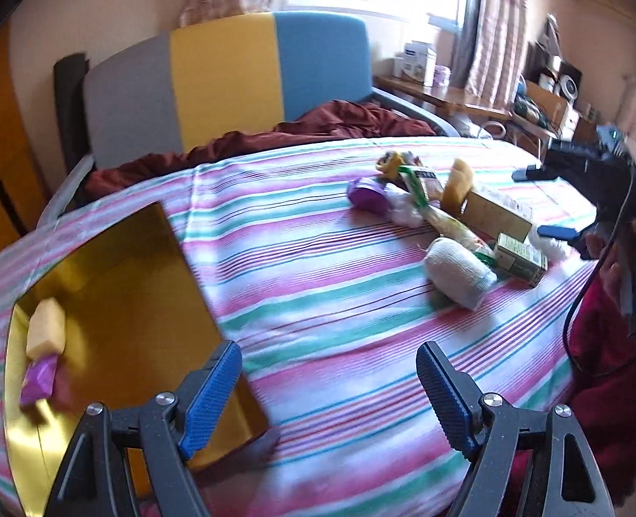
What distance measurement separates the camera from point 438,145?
1.734 feet

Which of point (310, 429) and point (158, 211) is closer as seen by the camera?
point (310, 429)

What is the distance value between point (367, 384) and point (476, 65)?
1.797m

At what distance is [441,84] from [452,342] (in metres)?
1.488

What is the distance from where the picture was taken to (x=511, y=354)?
19.1 cm

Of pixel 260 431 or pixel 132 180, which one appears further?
pixel 132 180

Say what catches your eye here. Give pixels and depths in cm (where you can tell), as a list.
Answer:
- purple packet [39, 380]
- chair [225, 73]: 73.0 cm
- yellow sponge [46, 328]
- white rolled sock [459, 280]: 21.6 cm
- gold tray [124, 279]: 26.1 cm
- maroon cloth [330, 125]: 59.8 cm

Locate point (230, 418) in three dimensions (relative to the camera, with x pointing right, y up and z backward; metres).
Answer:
(-0.066, -0.118, -0.168)

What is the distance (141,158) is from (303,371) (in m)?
0.607

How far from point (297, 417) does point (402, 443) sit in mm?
78

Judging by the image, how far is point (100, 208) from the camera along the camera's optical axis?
37.6cm

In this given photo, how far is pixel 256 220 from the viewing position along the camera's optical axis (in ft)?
1.049

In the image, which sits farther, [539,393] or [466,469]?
[539,393]

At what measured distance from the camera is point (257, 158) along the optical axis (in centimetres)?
44.6

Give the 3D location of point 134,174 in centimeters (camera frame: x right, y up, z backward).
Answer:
(-41.2, 19.2, -48.1)

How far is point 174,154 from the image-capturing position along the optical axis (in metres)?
0.508

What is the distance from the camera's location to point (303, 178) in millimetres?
394

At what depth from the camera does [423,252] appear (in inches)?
11.38
